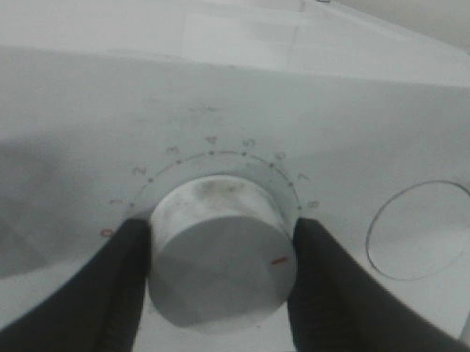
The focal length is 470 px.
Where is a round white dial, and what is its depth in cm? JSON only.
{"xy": [218, 261], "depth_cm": 10.4}
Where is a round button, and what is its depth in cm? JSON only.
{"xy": [423, 229], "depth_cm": 13.2}
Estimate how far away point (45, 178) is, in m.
0.109
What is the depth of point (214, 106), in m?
0.106
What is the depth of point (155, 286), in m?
0.106
